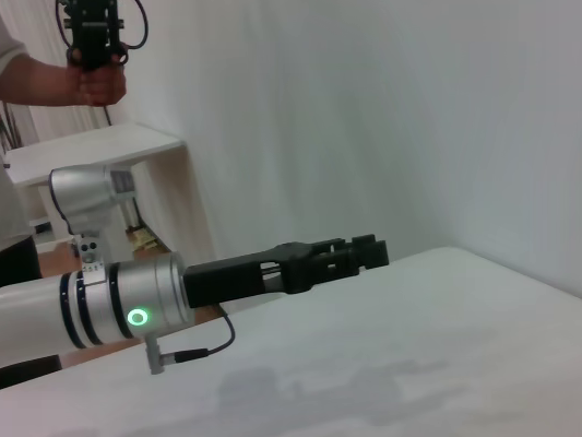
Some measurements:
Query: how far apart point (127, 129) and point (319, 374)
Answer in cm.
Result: Approx. 207.4 cm
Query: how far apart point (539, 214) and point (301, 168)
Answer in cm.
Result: Approx. 58.9 cm
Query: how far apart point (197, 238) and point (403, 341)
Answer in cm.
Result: Approx. 159.6 cm
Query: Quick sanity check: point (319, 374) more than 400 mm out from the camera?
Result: Yes
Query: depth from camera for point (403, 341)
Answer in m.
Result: Approx. 0.647 m
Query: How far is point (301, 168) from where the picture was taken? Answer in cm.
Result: Approx. 121.3 cm
